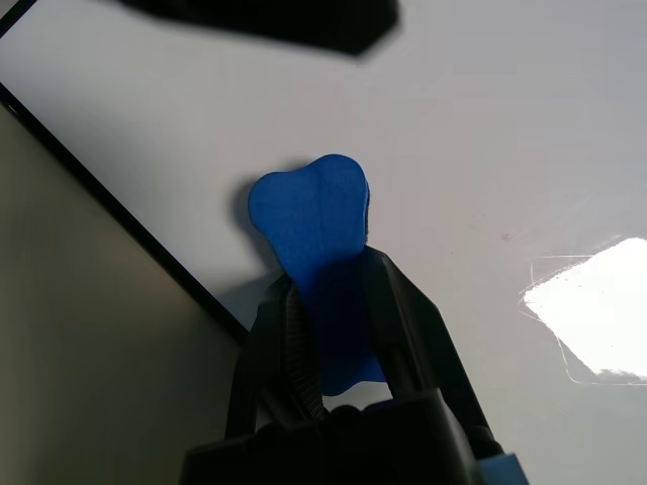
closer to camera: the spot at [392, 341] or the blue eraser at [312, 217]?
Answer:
the spot at [392, 341]
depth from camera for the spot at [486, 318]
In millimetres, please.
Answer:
around 160 mm
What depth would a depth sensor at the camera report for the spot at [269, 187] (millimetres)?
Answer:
around 135 mm
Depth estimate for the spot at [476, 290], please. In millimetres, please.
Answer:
around 160 mm
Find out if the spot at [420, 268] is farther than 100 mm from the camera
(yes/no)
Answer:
yes
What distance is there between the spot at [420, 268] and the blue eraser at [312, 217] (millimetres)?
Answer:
around 54 mm
